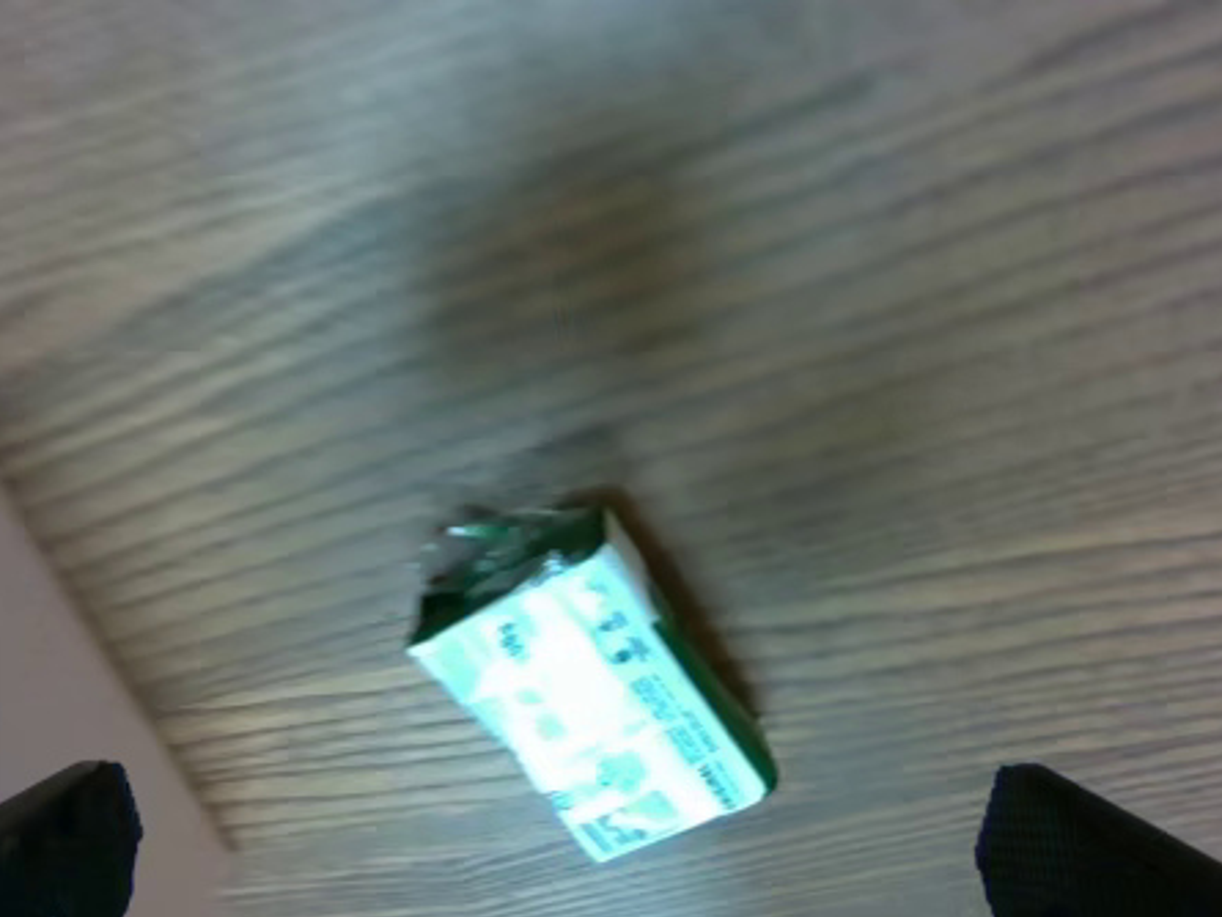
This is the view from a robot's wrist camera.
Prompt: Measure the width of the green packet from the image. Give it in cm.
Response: It measures about 5.2 centimetres.

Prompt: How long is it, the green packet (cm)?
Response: Estimated 9.5 centimetres.

